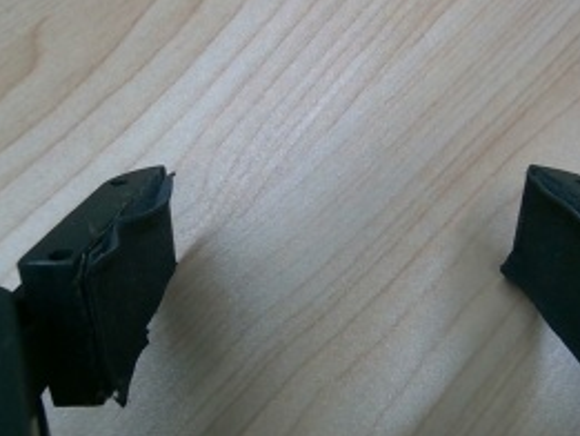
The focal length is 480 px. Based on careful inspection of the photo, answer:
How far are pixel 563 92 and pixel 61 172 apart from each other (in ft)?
0.414

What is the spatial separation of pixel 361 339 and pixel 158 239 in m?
0.045

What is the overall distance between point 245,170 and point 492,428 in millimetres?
76

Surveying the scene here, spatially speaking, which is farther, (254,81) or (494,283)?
(254,81)

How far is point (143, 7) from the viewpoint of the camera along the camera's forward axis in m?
0.138

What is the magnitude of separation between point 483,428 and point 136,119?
4.14 inches

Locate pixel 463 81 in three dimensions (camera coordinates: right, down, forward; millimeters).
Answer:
(45, -35, 121)

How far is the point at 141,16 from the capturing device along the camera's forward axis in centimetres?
13.7

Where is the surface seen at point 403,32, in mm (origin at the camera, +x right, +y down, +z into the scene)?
(31, -50, 129)

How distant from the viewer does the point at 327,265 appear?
10.5 cm

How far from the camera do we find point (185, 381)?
99mm

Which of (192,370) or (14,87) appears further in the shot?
(14,87)

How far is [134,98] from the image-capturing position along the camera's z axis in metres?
0.126

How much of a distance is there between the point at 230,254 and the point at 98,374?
44 mm

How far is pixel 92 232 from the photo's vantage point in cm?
7.0

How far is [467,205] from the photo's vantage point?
108 millimetres

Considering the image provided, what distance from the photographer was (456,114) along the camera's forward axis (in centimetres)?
11.8

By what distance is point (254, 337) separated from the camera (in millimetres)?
101

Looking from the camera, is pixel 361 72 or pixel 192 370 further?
pixel 361 72

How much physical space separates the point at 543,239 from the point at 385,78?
0.060 m

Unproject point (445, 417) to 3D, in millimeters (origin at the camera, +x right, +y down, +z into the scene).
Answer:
(30, 38, 92)
